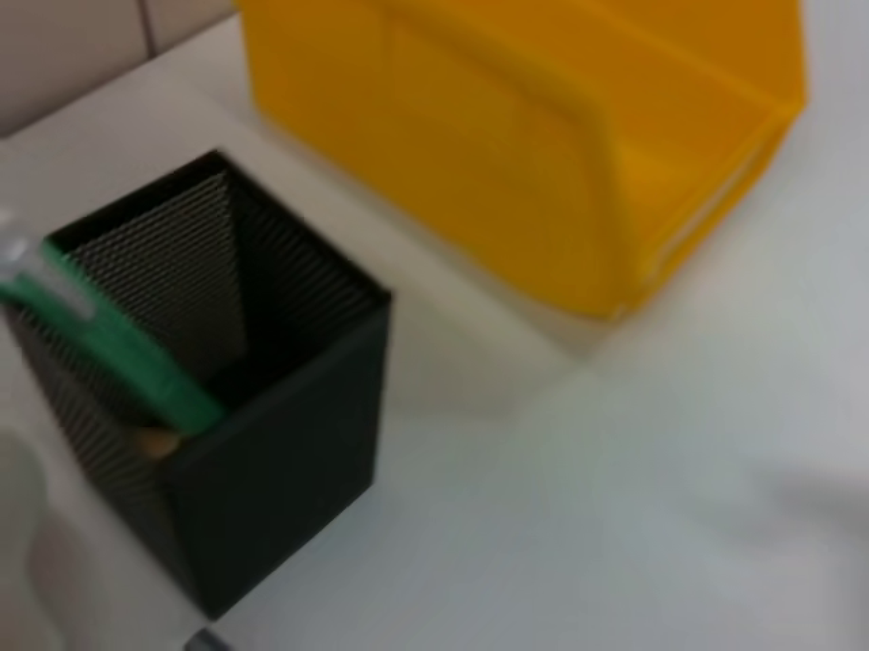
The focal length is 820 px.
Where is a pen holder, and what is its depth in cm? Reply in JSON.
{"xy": [264, 312], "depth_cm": 26.8}
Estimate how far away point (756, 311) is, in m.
0.36
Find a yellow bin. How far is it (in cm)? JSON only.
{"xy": [575, 139], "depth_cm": 25.4}
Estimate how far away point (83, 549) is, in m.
0.26
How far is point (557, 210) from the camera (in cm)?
28.4
